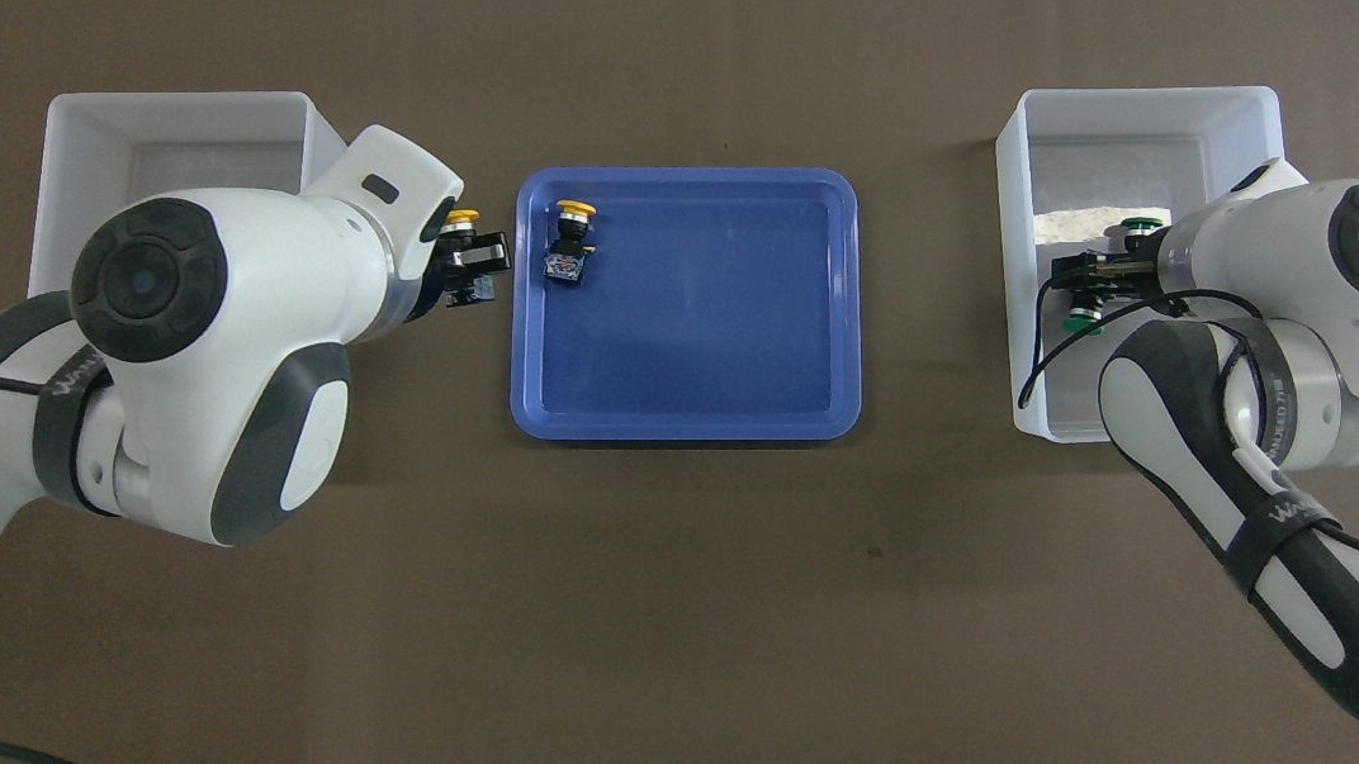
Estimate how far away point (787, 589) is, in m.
0.847
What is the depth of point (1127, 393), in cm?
54.2
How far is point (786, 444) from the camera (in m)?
0.859
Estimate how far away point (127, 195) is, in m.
0.884
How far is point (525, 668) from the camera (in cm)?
82.9
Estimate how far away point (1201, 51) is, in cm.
92.7
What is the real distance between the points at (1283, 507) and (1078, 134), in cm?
53.5
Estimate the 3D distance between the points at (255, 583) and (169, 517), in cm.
47.7
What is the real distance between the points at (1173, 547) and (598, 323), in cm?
60.9
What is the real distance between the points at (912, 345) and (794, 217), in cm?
17.8
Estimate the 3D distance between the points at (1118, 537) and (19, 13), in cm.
126.6
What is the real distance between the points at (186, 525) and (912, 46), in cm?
78.4
